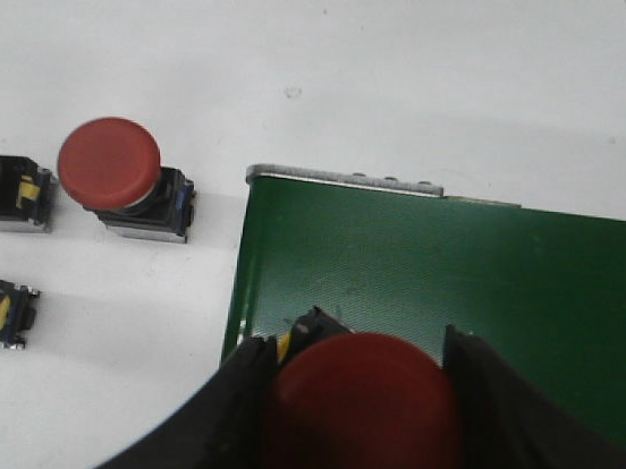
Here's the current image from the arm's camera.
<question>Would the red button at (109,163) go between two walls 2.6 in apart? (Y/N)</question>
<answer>Y</answer>
